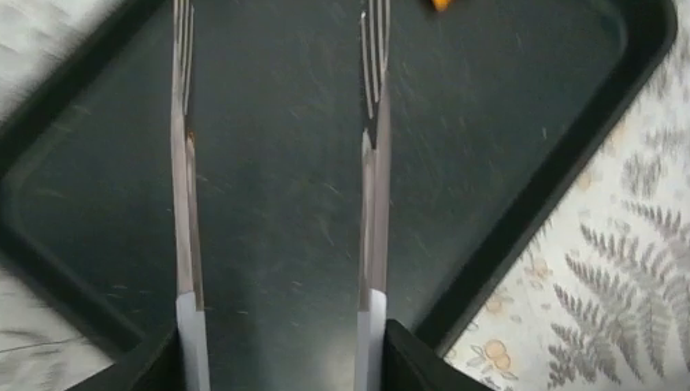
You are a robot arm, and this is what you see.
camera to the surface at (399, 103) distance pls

33.5 centimetres

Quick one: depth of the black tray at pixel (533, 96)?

34.8 centimetres

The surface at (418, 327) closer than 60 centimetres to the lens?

yes

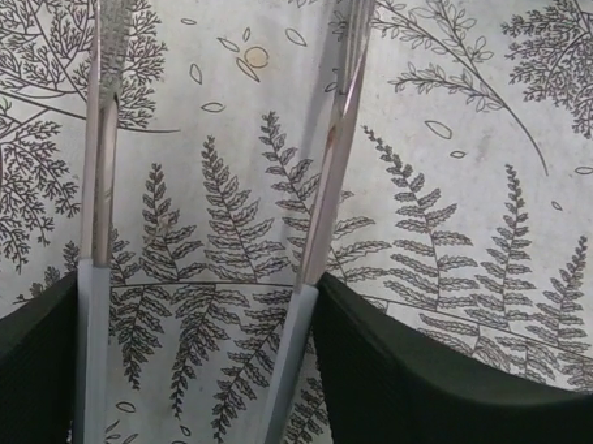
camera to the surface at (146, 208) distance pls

15.5 centimetres

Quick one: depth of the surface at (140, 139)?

15.9 centimetres

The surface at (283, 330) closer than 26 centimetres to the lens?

yes

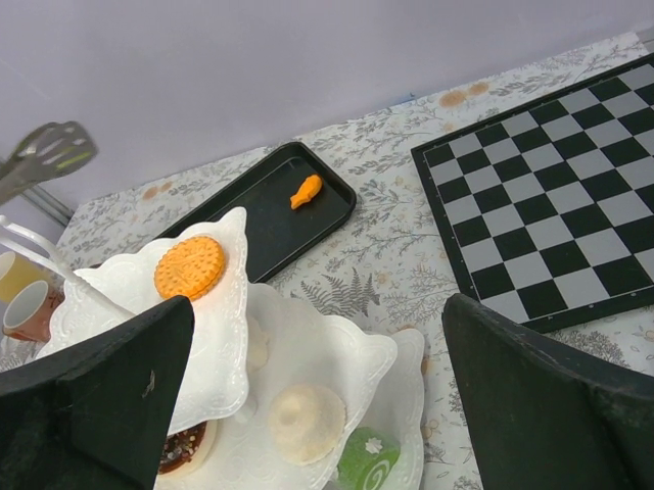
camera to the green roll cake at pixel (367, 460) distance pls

36.9 centimetres

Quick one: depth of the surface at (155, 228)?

81.6 centimetres

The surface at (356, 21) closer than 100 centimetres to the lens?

yes

